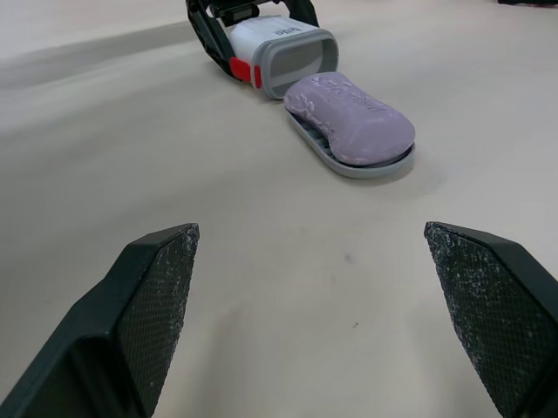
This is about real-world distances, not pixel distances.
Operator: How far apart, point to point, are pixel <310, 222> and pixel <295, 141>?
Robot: The distance is about 8 centimeters.
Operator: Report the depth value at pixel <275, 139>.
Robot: That's 23 centimeters.
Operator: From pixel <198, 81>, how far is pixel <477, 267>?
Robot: ~28 centimeters
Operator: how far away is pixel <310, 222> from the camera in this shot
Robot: Roughly 17 centimeters.
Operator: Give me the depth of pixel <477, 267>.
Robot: Pixel <477, 267> sits about 8 centimeters away.
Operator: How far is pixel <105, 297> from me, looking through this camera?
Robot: Looks like 6 centimeters.
